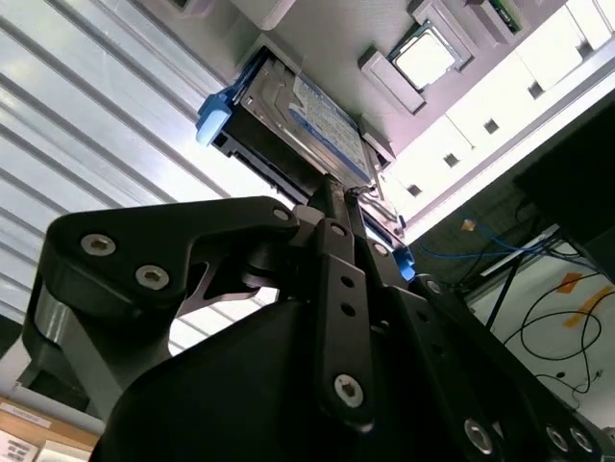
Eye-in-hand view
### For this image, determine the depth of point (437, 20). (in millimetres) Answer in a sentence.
The depth of point (437, 20) is 250 millimeters.

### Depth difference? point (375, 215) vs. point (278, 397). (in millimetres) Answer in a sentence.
The additional distance from the camera to point (375, 215), beyond point (278, 397), is 113 millimeters.

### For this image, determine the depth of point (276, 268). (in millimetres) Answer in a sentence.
Relative to the camera, point (276, 268) sits at a depth of 110 millimeters.

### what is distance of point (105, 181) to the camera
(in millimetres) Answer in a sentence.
The depth of point (105, 181) is 335 millimeters.

